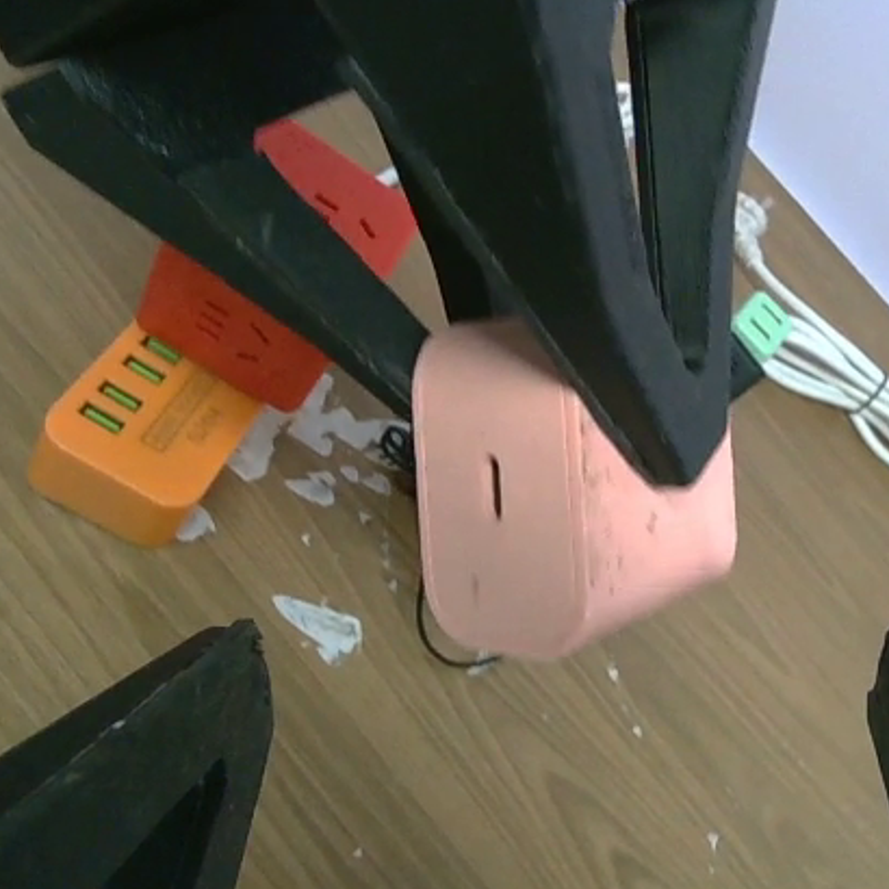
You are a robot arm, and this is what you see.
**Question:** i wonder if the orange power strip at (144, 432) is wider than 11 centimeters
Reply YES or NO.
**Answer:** NO.

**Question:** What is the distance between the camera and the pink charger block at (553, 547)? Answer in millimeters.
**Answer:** 102 millimeters.

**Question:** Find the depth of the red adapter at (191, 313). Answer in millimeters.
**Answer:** 258 millimeters.

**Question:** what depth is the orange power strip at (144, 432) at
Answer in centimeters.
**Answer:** 25.4 centimeters.

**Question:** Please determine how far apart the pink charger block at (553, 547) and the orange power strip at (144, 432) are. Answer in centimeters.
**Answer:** 19.8 centimeters.

